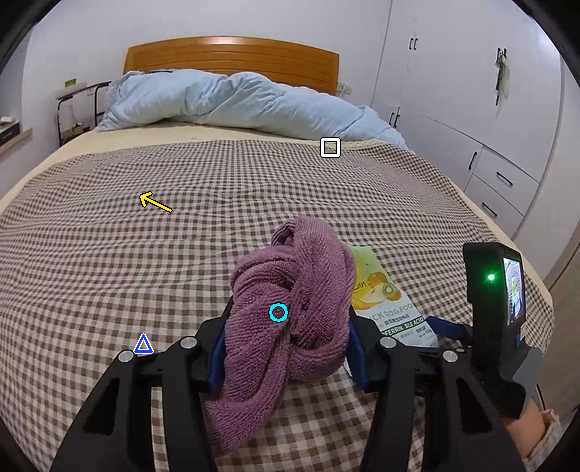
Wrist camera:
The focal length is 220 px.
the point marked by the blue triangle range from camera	14.1 centimetres
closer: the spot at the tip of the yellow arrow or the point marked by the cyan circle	The point marked by the cyan circle
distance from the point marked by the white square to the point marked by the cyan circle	72.5 centimetres
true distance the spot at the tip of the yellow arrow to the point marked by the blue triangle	26.7 centimetres
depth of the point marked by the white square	70.1 centimetres
